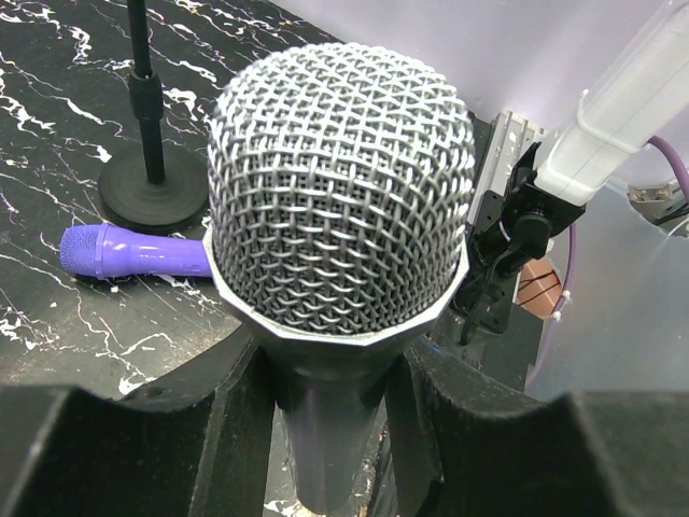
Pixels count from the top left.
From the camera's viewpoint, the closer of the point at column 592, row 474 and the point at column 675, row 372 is the point at column 592, row 474.
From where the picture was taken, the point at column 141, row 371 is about 356 millimeters away.
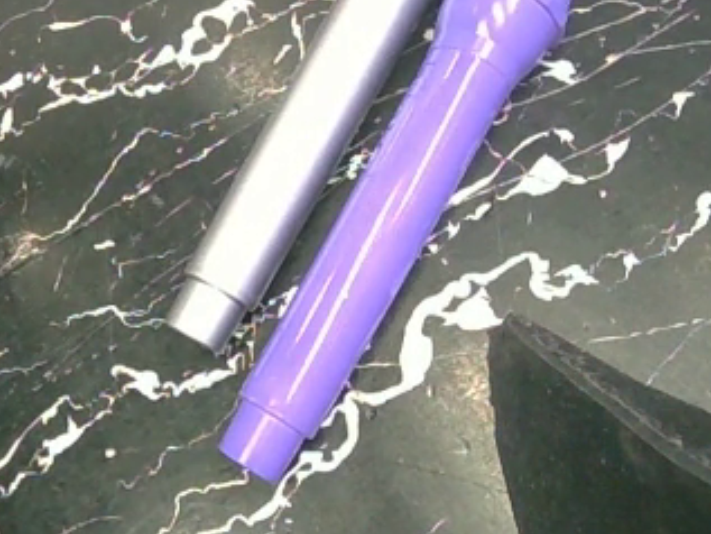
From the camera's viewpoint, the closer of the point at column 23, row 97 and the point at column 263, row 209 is the point at column 263, row 209.
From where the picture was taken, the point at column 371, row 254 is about 318 millimeters away.
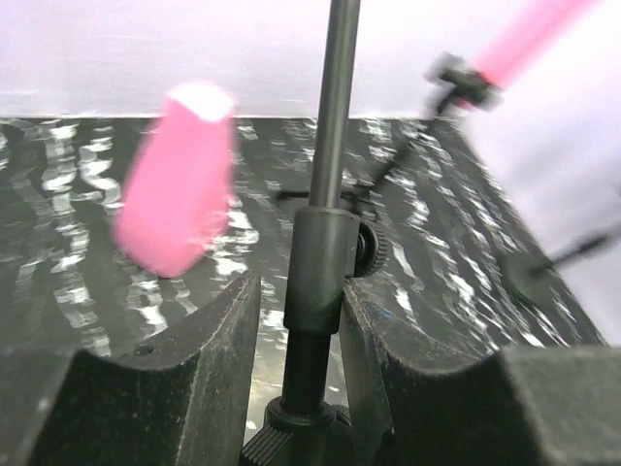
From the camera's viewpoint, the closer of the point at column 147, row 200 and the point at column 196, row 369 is the point at column 196, row 369.
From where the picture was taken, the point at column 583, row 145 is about 669 millimeters away.
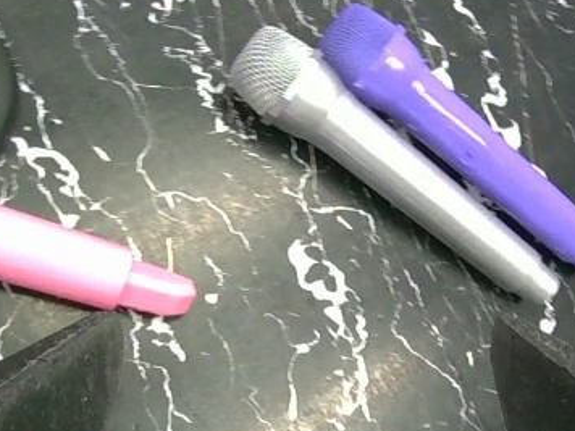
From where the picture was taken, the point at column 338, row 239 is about 371 millimeters away.
